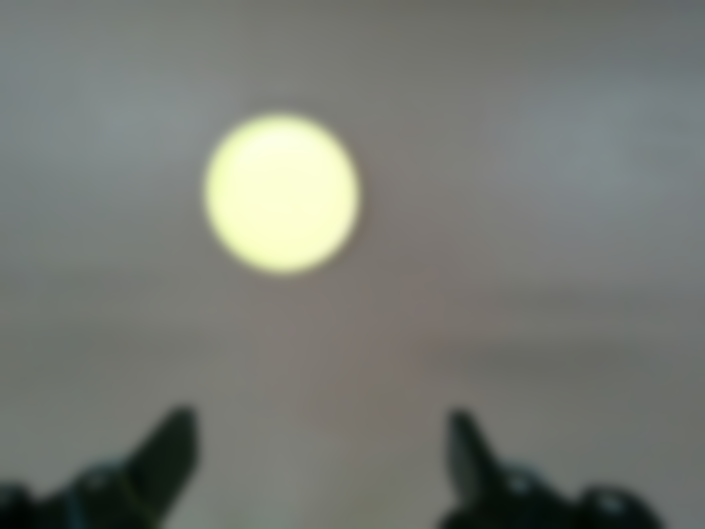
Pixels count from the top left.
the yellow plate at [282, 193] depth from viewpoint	526 mm
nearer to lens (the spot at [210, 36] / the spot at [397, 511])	the spot at [210, 36]
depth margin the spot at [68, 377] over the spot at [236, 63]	79 mm
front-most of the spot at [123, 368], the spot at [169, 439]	the spot at [169, 439]
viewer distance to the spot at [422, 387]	573 mm
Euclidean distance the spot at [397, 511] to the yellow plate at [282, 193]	475 mm
